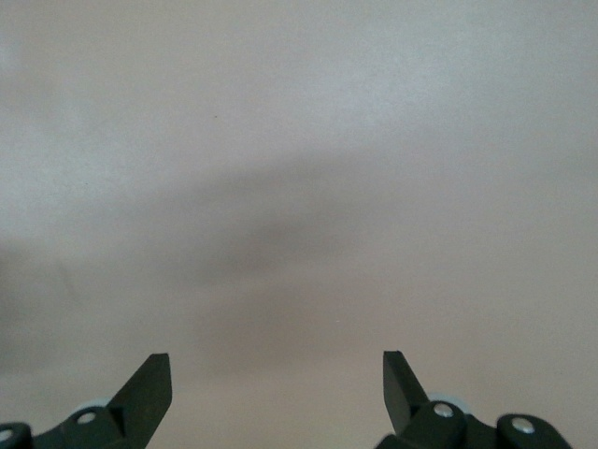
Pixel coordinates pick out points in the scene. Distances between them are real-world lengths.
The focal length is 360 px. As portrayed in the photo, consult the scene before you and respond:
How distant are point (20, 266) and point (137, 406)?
622mm

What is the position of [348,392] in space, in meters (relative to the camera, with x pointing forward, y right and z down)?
(0.610, 0.081, 0.282)

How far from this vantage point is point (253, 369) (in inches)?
24.07

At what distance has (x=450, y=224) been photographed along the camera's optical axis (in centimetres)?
51.6

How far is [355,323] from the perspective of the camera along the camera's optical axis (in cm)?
57.2

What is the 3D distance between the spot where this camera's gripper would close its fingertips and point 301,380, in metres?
0.490

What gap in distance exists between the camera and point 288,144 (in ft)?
1.650

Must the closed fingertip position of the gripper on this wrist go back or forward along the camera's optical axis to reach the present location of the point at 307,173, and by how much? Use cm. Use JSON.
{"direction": "forward", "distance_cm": 34.8}

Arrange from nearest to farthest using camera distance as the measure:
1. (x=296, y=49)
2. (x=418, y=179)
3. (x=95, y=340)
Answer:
(x=296, y=49), (x=418, y=179), (x=95, y=340)

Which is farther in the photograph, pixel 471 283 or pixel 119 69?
pixel 471 283

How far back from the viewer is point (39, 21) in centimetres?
48.2

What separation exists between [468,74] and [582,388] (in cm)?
52.3

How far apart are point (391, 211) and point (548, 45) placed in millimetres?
279

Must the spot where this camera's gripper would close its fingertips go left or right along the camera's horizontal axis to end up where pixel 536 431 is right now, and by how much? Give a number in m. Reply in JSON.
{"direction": "right", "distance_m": 0.071}

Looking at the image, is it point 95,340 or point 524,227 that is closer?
point 524,227

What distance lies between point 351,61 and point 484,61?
0.548 feet

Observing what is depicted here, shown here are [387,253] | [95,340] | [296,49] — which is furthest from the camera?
[95,340]

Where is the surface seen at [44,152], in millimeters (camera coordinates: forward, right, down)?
(533, -382, -110)

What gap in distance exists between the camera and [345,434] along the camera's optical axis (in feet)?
2.090

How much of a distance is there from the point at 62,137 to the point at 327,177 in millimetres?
392

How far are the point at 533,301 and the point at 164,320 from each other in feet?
1.905

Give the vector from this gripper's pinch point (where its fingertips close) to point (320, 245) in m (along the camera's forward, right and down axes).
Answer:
(0.377, 0.040, -0.031)

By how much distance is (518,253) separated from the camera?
20.48 inches

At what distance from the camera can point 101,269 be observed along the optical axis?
1.901ft

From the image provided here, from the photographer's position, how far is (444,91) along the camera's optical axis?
46.8 centimetres

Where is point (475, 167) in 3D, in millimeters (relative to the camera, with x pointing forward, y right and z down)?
(492, 237, -79)

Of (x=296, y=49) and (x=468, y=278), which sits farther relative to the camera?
(x=468, y=278)
